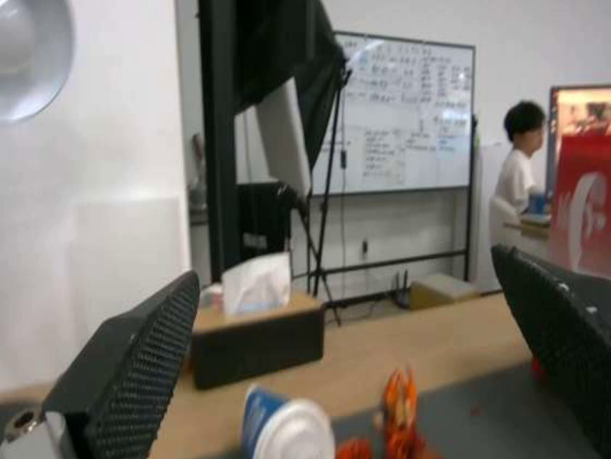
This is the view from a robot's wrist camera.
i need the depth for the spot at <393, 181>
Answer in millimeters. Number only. 2878
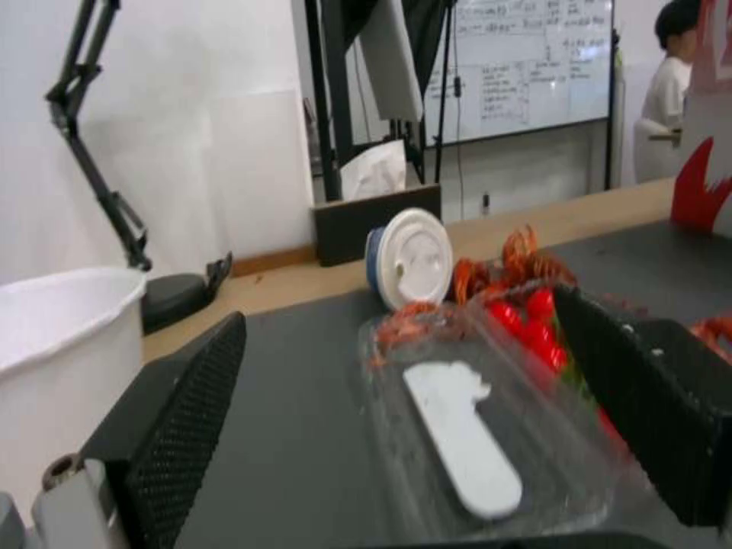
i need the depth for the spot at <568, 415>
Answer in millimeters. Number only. 230
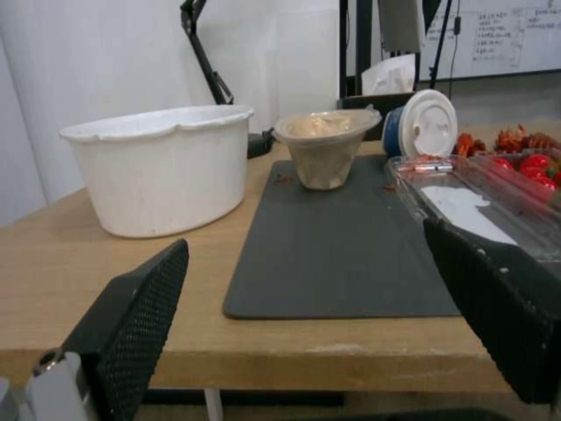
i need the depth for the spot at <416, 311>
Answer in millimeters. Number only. 191
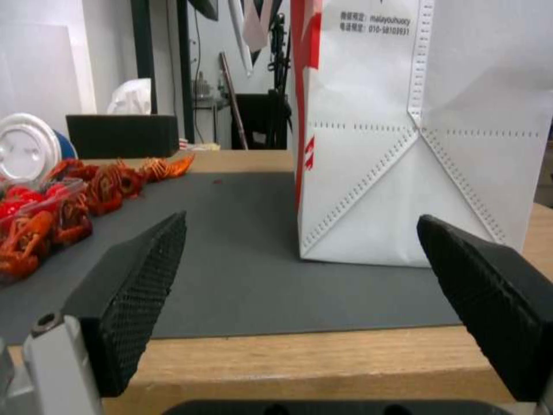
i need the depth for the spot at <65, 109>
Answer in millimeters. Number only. 718
